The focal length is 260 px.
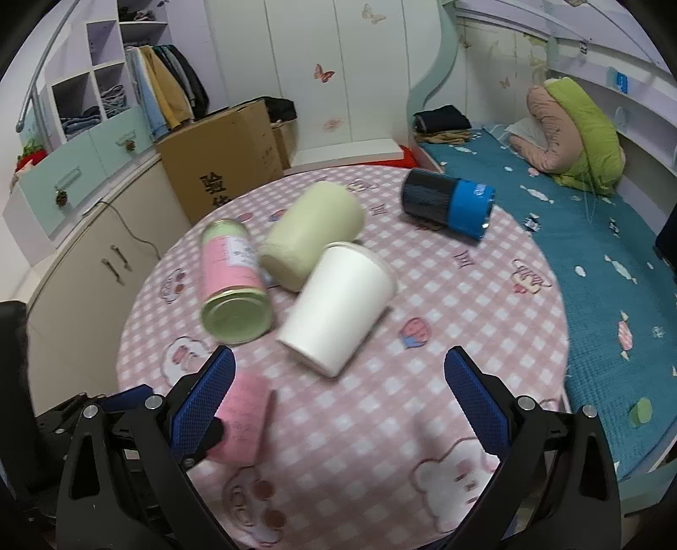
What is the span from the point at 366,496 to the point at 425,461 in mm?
47

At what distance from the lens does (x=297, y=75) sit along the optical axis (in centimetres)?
121.1

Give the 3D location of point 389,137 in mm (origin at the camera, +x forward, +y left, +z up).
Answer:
(1526, -339, 906)

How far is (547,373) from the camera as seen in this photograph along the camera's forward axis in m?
0.16

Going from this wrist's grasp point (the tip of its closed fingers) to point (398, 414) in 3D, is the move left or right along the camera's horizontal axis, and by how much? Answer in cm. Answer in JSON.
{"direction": "right", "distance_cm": 4.4}

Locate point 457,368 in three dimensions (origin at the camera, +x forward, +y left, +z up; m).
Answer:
(0.095, -0.050, -0.039)

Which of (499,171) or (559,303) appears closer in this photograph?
(559,303)

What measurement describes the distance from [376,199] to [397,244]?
111 millimetres

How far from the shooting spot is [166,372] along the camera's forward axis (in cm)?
21.8

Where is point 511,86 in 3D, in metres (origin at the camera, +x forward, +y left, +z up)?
(1.123, -1.190, 1.294)

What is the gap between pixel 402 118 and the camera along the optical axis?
4.674ft

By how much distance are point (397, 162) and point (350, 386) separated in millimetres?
1367

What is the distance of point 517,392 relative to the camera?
155 mm

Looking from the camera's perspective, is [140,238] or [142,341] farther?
[140,238]

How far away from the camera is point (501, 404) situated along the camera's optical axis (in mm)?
64

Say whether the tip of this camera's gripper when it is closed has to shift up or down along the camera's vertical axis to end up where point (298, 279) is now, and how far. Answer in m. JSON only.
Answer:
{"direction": "up", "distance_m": 0.033}

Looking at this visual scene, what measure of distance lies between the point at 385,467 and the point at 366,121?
5.645ft

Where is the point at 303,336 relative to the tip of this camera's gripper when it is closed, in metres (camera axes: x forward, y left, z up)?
(0.042, 0.024, -0.004)

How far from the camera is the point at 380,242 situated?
0.31 m

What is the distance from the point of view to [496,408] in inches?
2.51

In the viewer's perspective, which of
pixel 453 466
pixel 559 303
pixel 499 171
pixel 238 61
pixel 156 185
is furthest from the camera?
pixel 238 61

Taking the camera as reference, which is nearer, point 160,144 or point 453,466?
point 453,466

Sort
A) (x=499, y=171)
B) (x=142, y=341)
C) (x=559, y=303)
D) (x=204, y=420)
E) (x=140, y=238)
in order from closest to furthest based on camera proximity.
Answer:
1. (x=204, y=420)
2. (x=559, y=303)
3. (x=142, y=341)
4. (x=140, y=238)
5. (x=499, y=171)

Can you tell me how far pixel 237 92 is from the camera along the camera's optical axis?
4.088 ft

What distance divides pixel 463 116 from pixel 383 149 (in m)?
0.53

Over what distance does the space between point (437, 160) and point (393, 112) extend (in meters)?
0.55

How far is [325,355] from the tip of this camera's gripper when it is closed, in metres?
0.04
